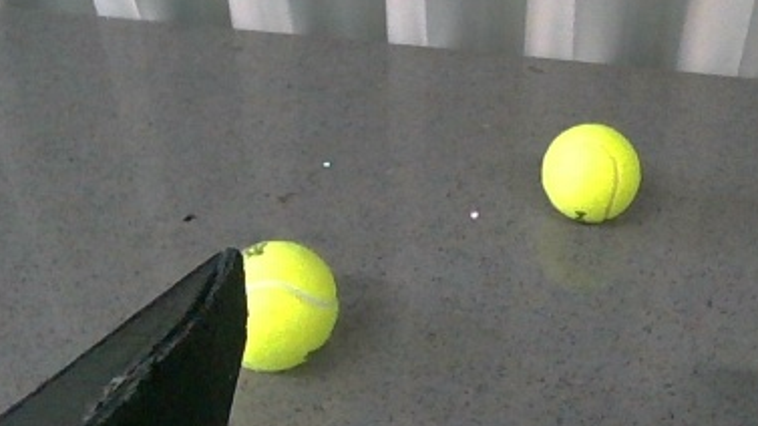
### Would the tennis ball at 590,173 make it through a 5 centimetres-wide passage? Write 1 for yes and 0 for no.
0

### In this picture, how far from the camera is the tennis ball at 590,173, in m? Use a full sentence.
The camera sees the tennis ball at 590,173 at a depth of 0.53 metres.

